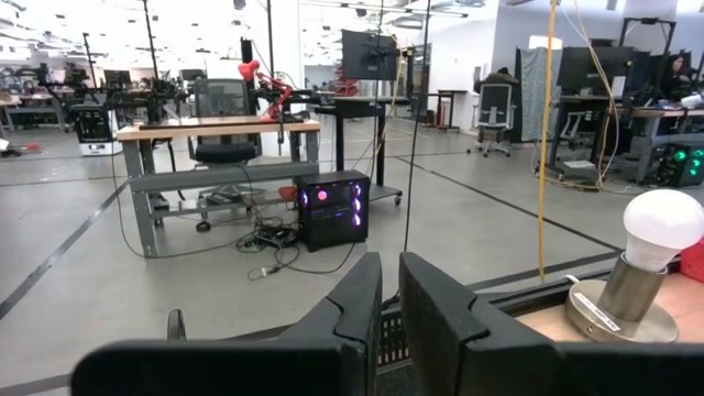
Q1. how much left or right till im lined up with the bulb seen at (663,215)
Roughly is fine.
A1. The left/right displacement of the bulb seen at (663,215) relative to the tool tip is 10 in to the right.

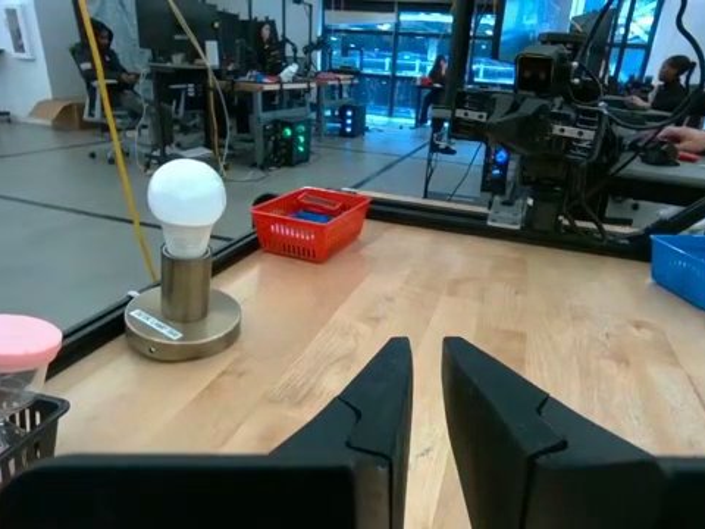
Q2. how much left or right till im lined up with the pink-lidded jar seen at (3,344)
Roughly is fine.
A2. The left/right displacement of the pink-lidded jar seen at (3,344) relative to the tool tip is 7 in to the left.

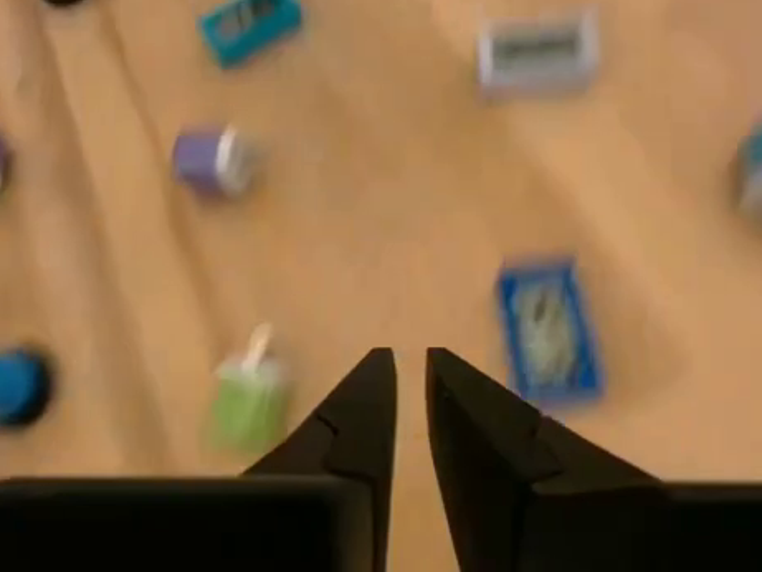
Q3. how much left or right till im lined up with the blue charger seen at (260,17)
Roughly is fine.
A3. The left/right displacement of the blue charger seen at (260,17) relative to the tool tip is 3 in to the left.

